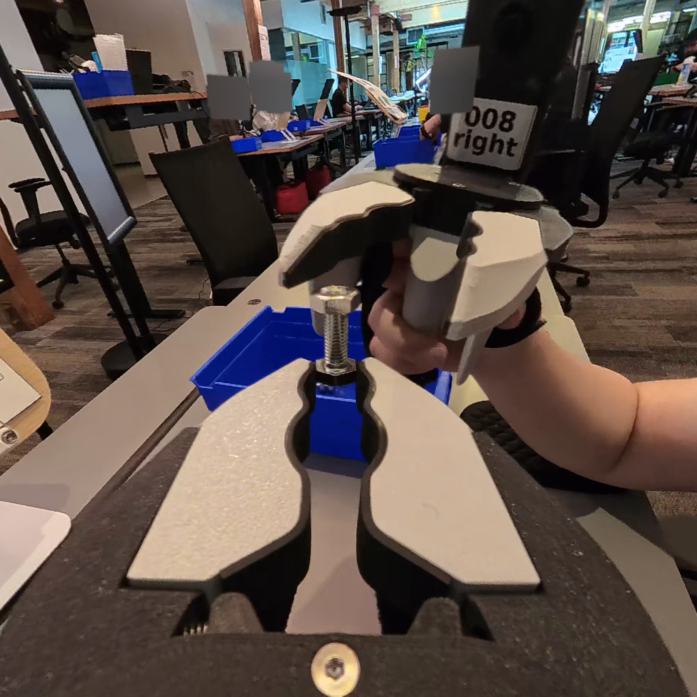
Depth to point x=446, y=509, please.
2.9 in.
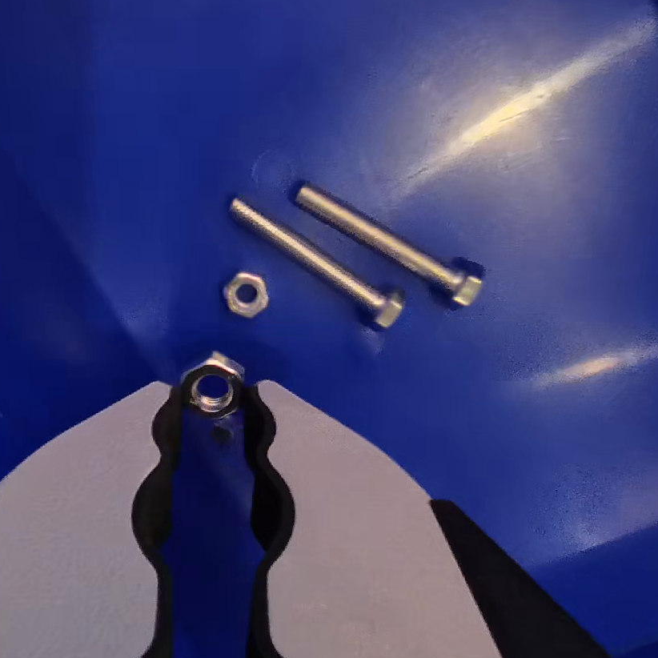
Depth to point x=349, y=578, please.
3.1 in.
